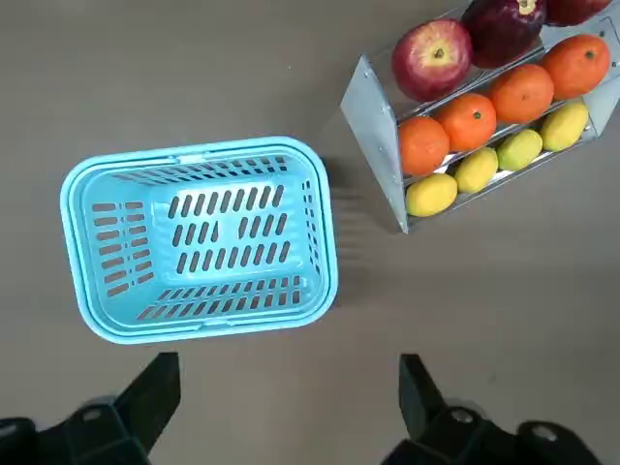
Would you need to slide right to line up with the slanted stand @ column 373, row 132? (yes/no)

Yes

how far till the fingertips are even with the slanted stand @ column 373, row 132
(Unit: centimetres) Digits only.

36.6

